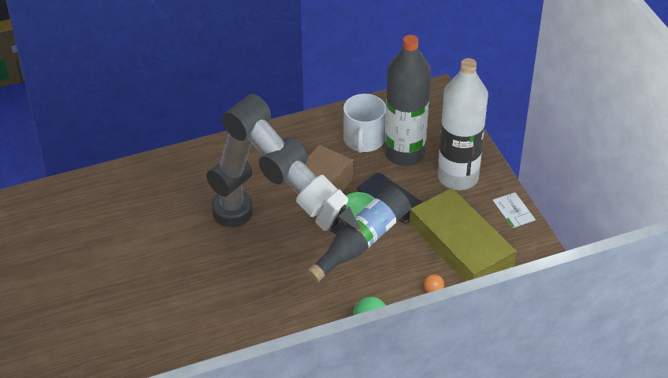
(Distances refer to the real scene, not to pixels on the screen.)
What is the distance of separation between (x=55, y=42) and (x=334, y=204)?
5.075ft

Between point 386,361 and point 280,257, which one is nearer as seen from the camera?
point 386,361

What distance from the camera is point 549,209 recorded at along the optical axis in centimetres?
325.6

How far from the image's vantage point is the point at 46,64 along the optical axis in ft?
12.107

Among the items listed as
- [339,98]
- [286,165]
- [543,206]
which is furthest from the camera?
[339,98]

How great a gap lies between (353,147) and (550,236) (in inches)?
18.49

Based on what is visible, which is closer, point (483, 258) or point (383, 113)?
point (483, 258)

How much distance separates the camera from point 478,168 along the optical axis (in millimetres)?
2740

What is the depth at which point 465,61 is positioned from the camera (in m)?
2.564

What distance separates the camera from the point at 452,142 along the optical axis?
2663 mm

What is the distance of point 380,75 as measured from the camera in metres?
4.390

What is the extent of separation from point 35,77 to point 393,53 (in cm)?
129.9

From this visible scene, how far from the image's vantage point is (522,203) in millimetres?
2725

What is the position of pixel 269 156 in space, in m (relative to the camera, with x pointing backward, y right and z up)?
(-2.431, -0.119, 0.060)

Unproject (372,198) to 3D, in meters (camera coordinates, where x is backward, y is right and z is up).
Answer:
(-2.705, 0.080, -0.020)

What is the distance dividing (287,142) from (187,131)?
1.651 meters

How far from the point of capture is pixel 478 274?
8.352 ft

